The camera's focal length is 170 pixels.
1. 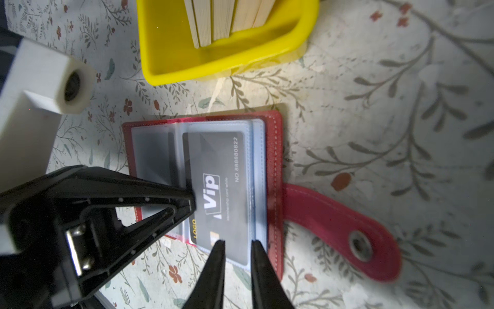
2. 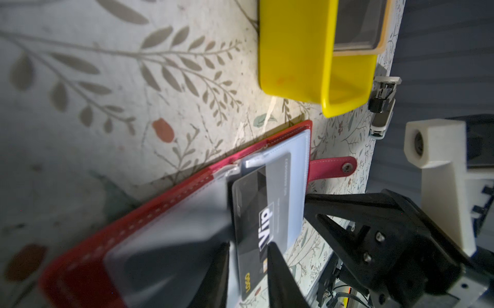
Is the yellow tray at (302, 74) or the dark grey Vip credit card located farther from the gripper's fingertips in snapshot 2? the yellow tray
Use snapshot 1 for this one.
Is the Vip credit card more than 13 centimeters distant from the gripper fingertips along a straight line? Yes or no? no
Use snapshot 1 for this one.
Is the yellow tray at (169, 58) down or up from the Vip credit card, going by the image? up
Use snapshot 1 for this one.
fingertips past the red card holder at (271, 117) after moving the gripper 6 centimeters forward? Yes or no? yes
